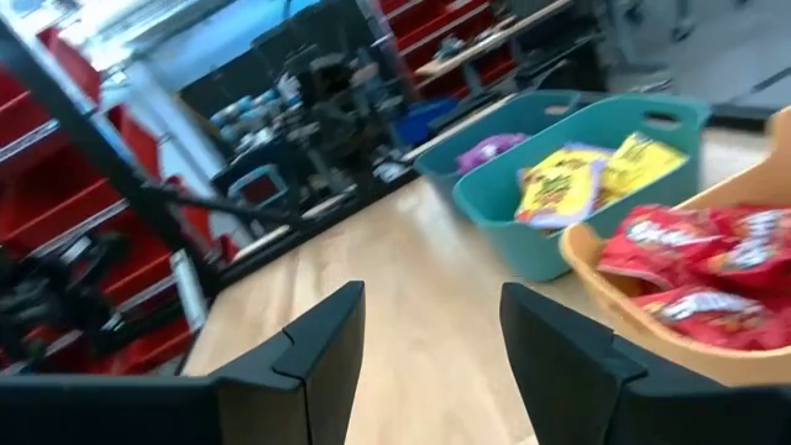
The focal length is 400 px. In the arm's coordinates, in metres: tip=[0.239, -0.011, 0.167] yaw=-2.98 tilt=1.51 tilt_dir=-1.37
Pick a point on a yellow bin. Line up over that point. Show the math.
Yellow bin: pixel (739, 368)
Spot straight below the gripper: below the image
Gap right in the image ≈ 0.083 m
Gap up in the image ≈ 0.029 m
Image right, in the arm's axes = (cos(yaw), sin(yaw)) = (cos(-2.98), sin(-2.98)) = (-0.987, -0.161)
Image up, in the arm's axes = (-sin(yaw), cos(yaw)) = (0.161, -0.987)
Move = gap right * image right + gap up * image up = 0.083 * (-0.987, -0.161) + 0.029 * (0.161, -0.987) = (-0.077, -0.042) m
New position = tip + move = (0.239, -0.011) + (-0.077, -0.042) = (0.162, -0.053) m
Distance to move = sqrt((-0.077)^2 + (-0.042)^2) = 0.088 m
Already lined up (within 0.02 m)? 0.088 >= 0.02, so no
